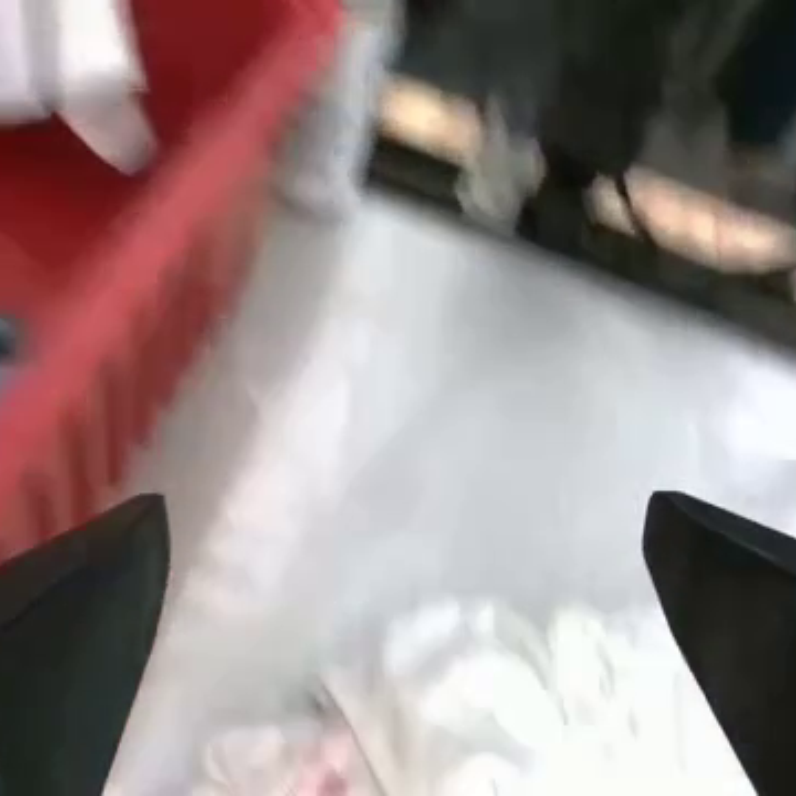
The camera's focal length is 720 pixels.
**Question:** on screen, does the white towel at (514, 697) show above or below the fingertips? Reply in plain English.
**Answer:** The white towel at (514, 697) appears below the fingertips in the frame.

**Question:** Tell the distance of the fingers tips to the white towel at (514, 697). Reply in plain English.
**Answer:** From the fingertips, the distance to the white towel at (514, 697) comes to 27.6 centimetres.

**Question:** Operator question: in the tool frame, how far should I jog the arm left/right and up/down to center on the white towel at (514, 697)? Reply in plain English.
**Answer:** In the tool frame, pointing the fingers straight at the white towel at (514, 697) calls for a shift of 7.4 centimetres right and 19.6 centimetres down.

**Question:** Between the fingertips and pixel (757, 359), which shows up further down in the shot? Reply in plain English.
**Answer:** The fingertips are further down in the shot.

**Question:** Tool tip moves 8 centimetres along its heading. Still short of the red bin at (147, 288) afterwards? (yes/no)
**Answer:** yes

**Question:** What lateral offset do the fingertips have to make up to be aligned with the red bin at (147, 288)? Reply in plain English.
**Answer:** The lateral move that lines the hand up with the red bin at (147, 288) is 8.2 centimetres left.

